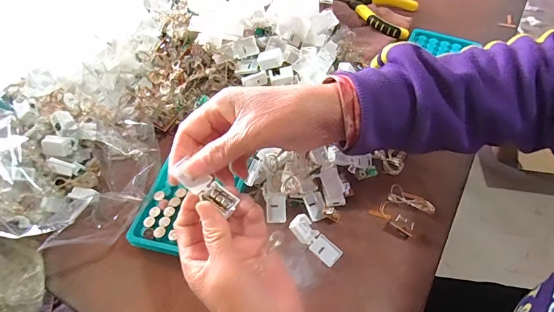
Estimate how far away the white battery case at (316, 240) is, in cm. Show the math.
Opposite edges: (293, 219), (335, 262)
Physical size ~ 5.9 cm
Apparent size = sqrt((335 - 293)**2 + (262 - 219)**2) = 60 px
Focal length ~ 370 px
Distance from the camera = focal length * physical size / apparent size = 370 * 5.9 / 60 = 36.4 cm
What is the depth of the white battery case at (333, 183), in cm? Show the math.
Opposite edges: (328, 166), (337, 206)
Physical size ~ 4.3 cm
Apparent size = sqrt((337 - 328)**2 + (206 - 166)**2) = 41 px
Distance from the camera = focal length * physical size / apparent size = 370 * 4.3 / 41 = 38.8 cm
